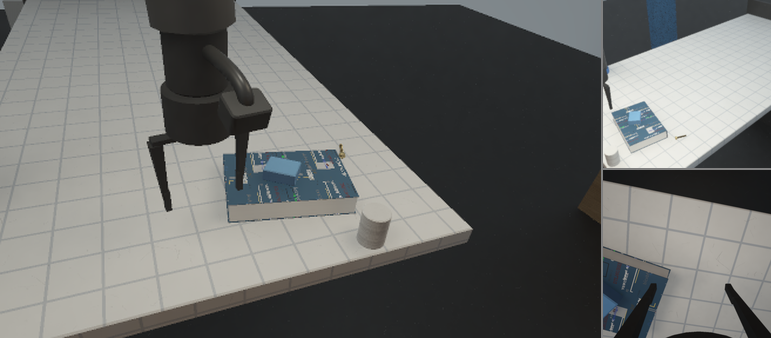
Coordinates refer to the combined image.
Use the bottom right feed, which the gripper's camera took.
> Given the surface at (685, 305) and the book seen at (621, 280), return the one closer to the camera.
the book seen at (621, 280)
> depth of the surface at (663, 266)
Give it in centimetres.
approx. 22.5 centimetres
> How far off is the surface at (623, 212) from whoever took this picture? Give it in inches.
approx. 7.8 inches
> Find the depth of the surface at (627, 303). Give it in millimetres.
approx. 210 millimetres
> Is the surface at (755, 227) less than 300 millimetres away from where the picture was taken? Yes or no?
yes
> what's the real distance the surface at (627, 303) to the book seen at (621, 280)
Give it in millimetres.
approx. 39 millimetres
